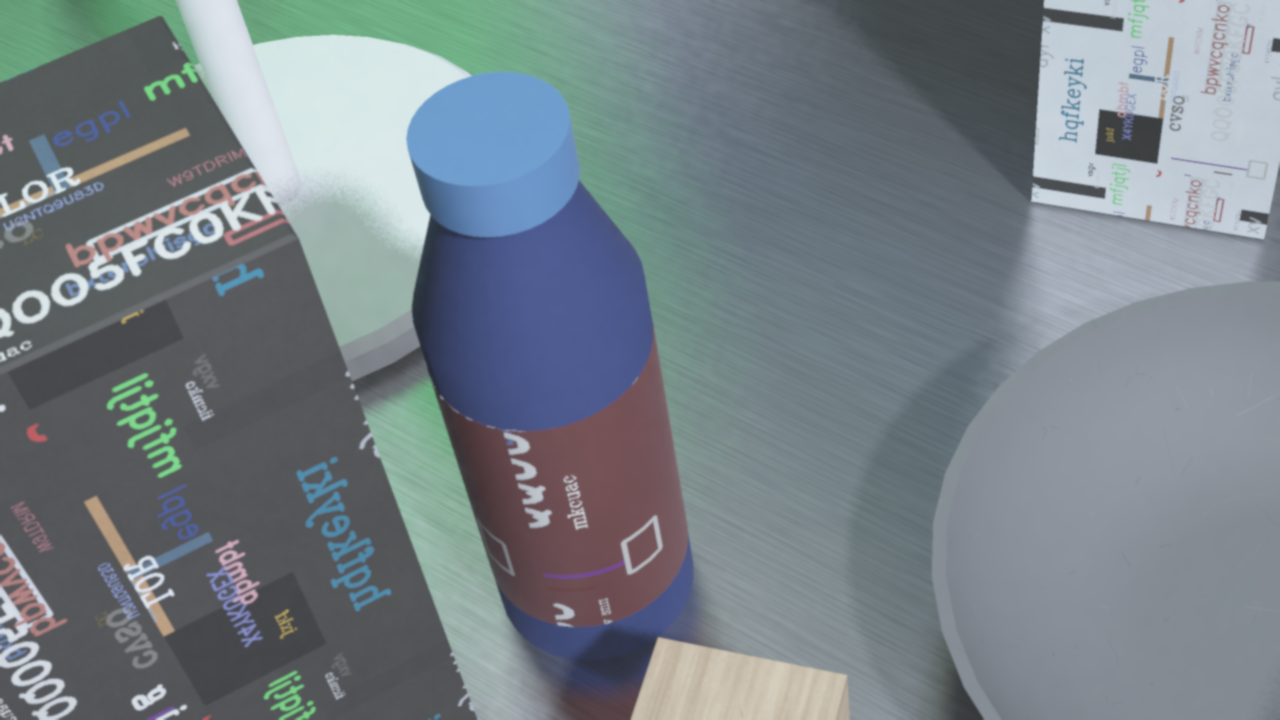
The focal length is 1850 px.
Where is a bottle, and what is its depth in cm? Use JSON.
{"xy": [546, 372], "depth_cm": 35.3}
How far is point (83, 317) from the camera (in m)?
0.286
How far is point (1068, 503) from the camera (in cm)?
43.1
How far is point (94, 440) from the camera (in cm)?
30.0
